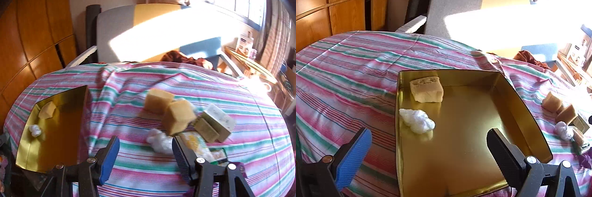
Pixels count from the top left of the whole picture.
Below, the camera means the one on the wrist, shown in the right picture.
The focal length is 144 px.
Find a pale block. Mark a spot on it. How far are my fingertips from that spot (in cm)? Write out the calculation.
Where the fingertips would meet: at (428, 124), depth ~ 13.1 cm
Pale block: at (427, 90), depth ~ 31.0 cm
Forward = object depth - fingertip depth = 31.0 - 13.1 = 17.9 cm
Right of the fingertips ~ -0.2 cm
Down from the fingertips ~ -2.8 cm
Straight-line distance = sqrt(forward**2 + right**2 + down**2) = sqrt(17.9**2 + (-0.2)**2 + (-2.8)**2) = 18.1 cm
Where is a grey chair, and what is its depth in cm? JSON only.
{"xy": [455, 0], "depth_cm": 89.7}
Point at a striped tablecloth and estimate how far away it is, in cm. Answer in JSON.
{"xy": [341, 72], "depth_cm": 38.1}
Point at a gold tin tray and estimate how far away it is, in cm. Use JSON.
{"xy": [518, 108], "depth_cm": 29.3}
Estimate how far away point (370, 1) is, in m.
0.94
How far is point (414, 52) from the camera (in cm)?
50.7
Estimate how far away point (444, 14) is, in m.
0.96
